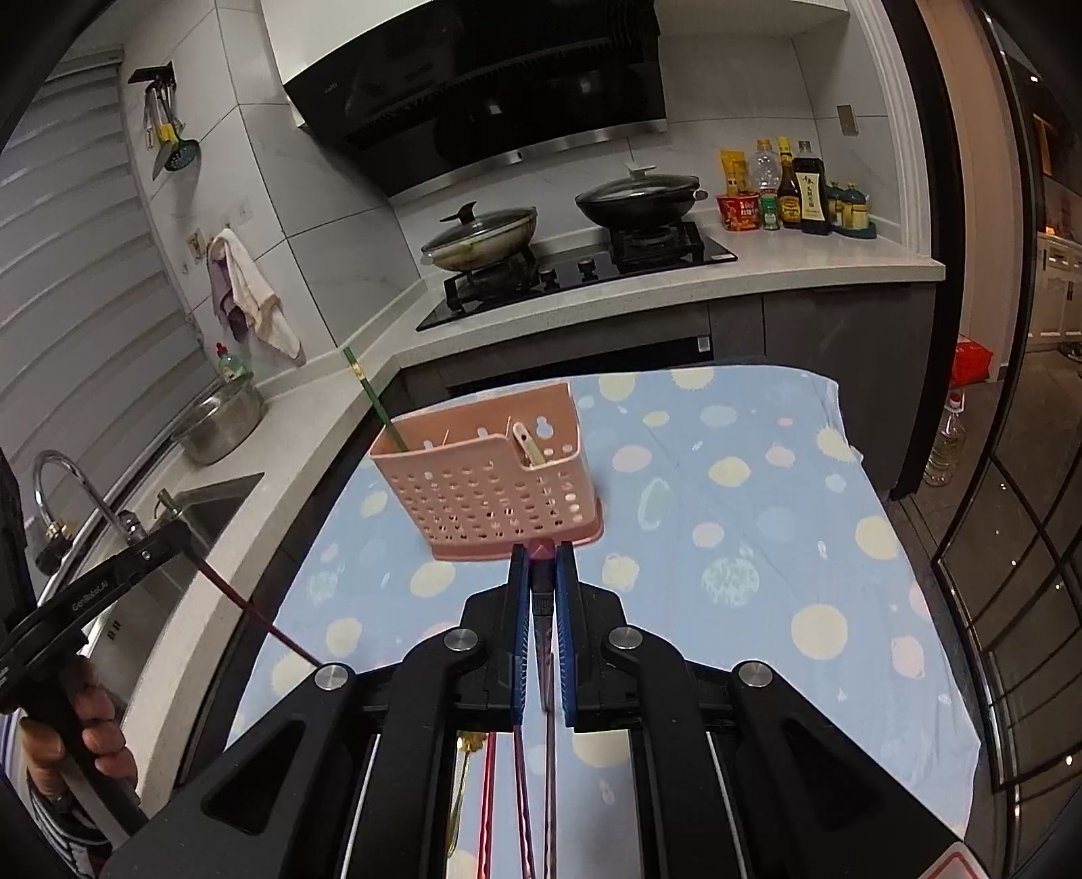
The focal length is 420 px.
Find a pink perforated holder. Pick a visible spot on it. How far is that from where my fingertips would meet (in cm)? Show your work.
Where the fingertips would meet: at (547, 570), depth ≈ 12.9 cm
Pink perforated holder: at (467, 489), depth ≈ 36.2 cm
Forward = object depth − fingertip depth = 36.2 − 12.9 = 23.3 cm
Right of the fingertips ≈ -6.7 cm
Down from the fingertips ≈ -0.6 cm
Straight-line distance = √(forward² + right² + down²) = √(23.3² + (-6.7)² + (-0.6)²) = 24.3 cm
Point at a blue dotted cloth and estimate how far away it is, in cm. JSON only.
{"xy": [749, 538], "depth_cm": 34.6}
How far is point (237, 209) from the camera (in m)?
0.656
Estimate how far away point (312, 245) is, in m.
0.801
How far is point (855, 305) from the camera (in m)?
0.682
